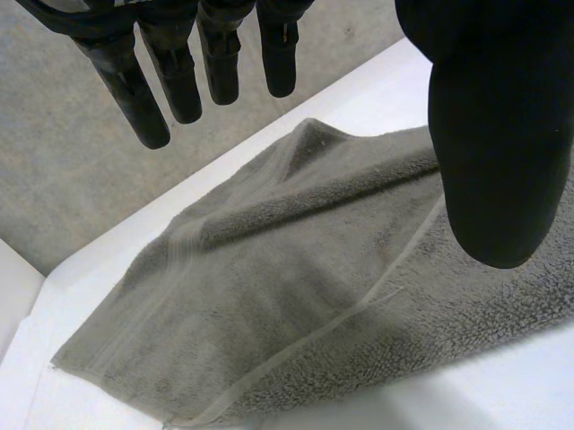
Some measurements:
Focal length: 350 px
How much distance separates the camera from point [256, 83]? 709 millimeters
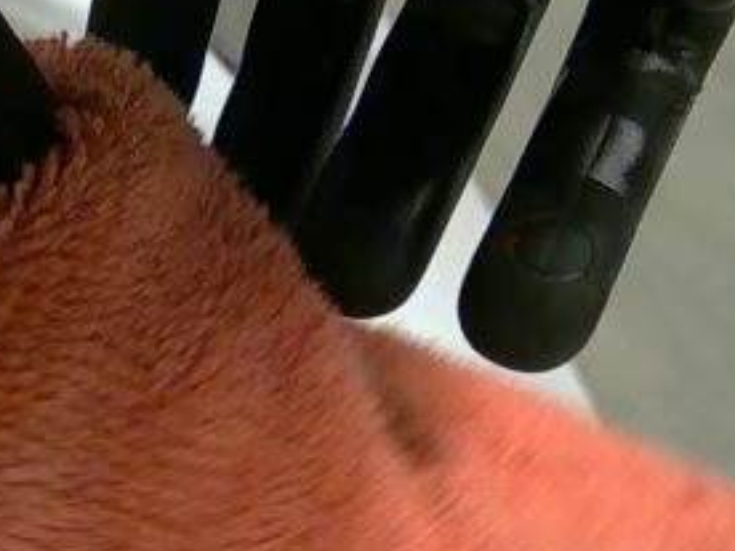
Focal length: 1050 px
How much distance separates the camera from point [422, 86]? 137 millimeters
